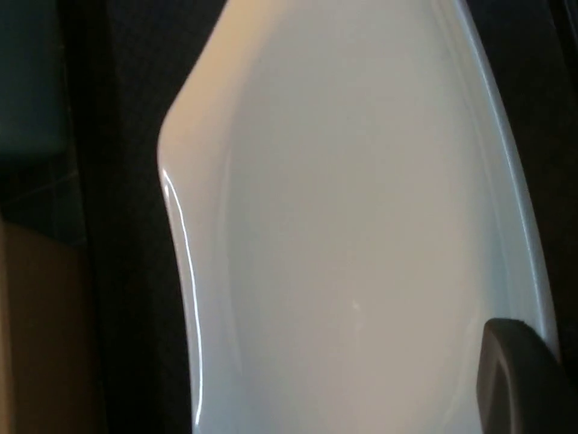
Q1. What is the depth value of the spot at pixel column 297, row 117?
A. 14.7 cm B. 23.1 cm C. 9.4 cm
A1. B

Q2. Find the distance between the spot at pixel column 226, row 112 and the spot at pixel column 297, row 117.
A. 8.6 cm B. 4.8 cm
A2. B

Q3. Give me the depth of the spot at pixel column 365, row 123.
A. 36.6 cm B. 11.3 cm C. 20.4 cm
A3. C

Q4. depth of the spot at pixel column 226, row 112
A. 26.4 cm B. 12.8 cm C. 54.8 cm
A4. A

Q5. Depth to the spot at pixel column 309, row 282, please.
A. 10.4 cm B. 2.2 cm C. 4.8 cm D. 22.9 cm
A5. D

